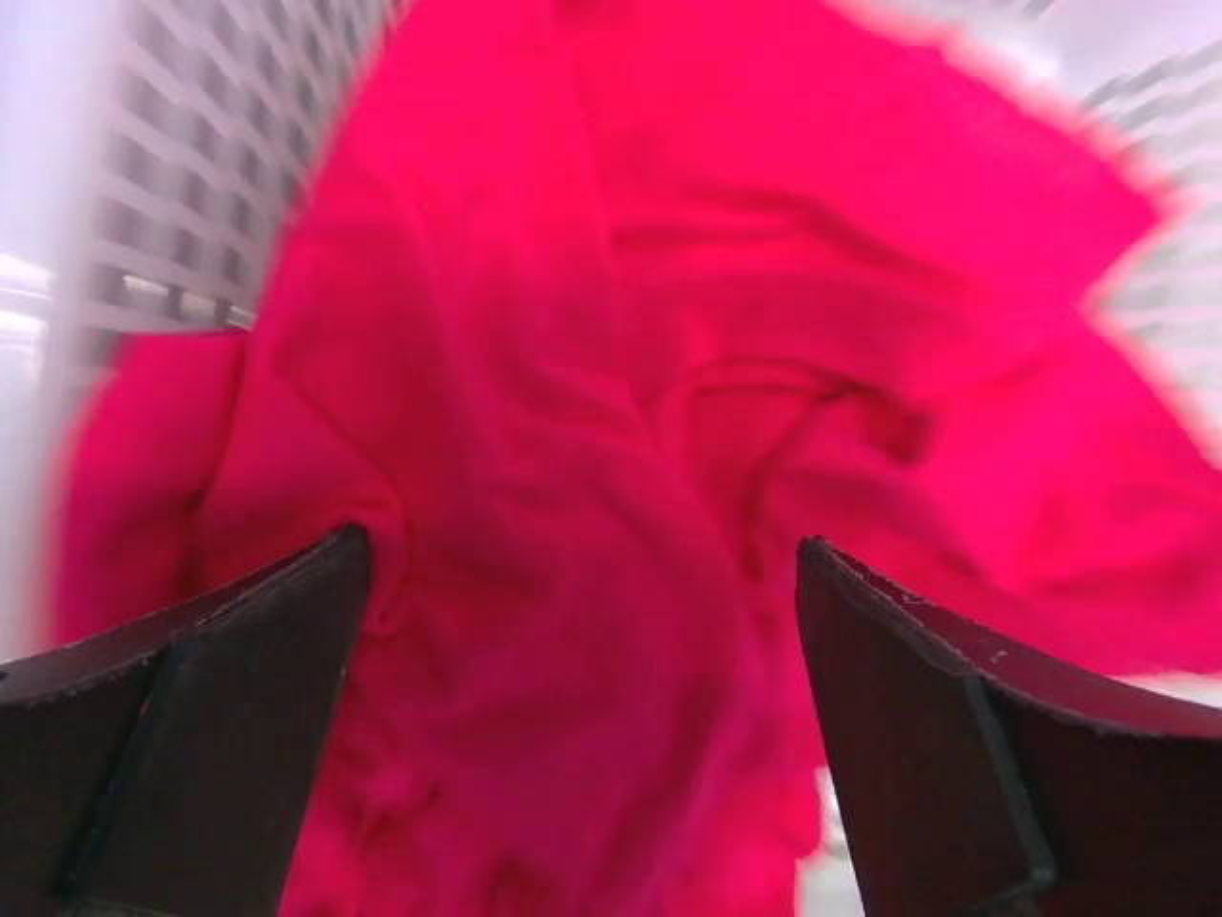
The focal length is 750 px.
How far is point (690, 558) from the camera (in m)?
0.158
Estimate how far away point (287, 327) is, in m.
0.144
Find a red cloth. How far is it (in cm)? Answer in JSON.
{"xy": [659, 291], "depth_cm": 15.9}
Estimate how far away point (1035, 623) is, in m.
0.161
